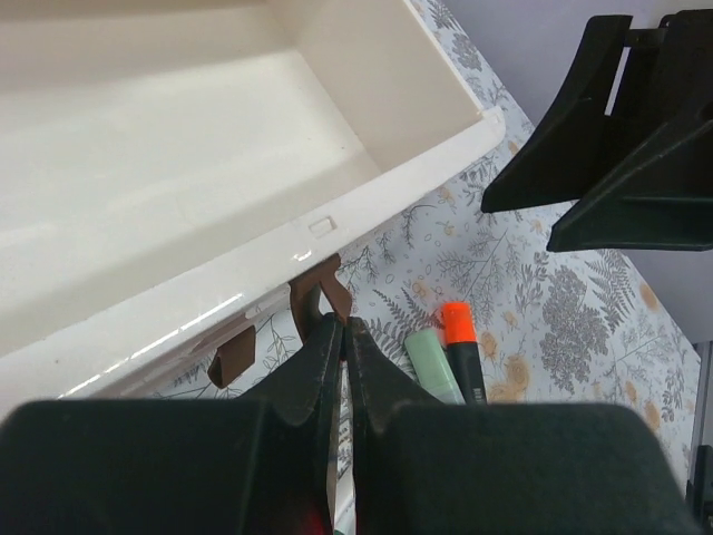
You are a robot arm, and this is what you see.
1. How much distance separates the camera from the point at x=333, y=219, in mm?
139 mm
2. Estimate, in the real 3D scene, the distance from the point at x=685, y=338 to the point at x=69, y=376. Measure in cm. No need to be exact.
74 cm
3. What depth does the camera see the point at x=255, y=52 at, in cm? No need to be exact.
26 cm
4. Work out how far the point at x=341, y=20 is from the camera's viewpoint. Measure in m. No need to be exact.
0.25 m
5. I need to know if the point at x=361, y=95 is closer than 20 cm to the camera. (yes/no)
no
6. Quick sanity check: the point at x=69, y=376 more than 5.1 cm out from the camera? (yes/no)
yes
